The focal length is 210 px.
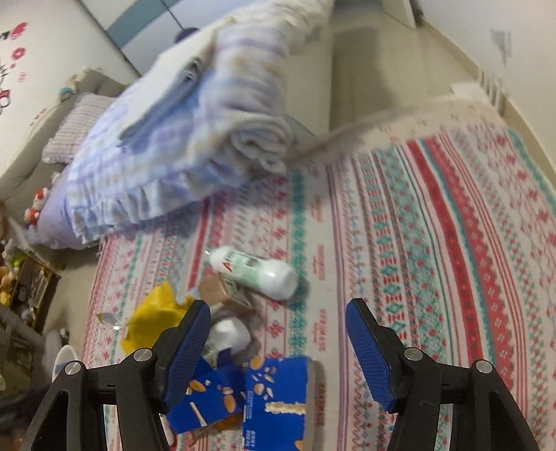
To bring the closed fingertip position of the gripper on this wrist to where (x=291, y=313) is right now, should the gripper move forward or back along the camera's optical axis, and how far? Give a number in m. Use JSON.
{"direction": "forward", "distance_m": 0.109}

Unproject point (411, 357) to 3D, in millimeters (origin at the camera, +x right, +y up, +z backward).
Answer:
(47, -45, -64)

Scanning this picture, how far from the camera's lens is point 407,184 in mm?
252

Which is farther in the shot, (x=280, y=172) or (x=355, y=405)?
(x=280, y=172)

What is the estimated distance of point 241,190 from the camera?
0.345m

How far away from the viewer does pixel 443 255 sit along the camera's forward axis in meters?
0.199

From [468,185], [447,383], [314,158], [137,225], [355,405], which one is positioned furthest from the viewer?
[137,225]

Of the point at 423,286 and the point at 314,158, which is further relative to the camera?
the point at 314,158

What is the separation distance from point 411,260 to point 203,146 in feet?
0.875

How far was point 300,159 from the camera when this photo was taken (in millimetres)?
327

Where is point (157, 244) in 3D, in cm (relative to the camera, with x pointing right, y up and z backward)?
(-20.7, -2.5, -36.9)

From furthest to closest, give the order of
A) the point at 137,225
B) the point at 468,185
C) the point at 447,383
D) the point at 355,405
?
the point at 137,225, the point at 468,185, the point at 355,405, the point at 447,383

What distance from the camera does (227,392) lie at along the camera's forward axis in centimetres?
17.8

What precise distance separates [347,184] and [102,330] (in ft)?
1.620

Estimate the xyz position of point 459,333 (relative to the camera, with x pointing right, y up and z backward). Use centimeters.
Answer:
(16.6, -9.4, -15.3)

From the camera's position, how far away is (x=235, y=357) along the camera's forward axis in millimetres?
233

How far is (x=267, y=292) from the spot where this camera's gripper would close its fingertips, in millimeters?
101

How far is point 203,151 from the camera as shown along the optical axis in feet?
0.875

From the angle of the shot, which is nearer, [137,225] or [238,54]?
[238,54]

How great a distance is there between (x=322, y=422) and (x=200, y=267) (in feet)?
0.800

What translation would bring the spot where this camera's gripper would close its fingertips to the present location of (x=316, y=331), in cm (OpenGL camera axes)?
(3.7, -6.5, -9.0)

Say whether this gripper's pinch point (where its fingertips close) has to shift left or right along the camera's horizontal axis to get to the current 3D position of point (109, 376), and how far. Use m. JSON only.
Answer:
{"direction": "left", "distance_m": 0.060}

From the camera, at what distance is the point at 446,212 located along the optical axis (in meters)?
0.218

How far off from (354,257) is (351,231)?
0.031 m

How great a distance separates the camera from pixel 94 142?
14.62 inches

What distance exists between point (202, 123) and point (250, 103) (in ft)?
0.219

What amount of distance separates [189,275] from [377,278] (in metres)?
0.242
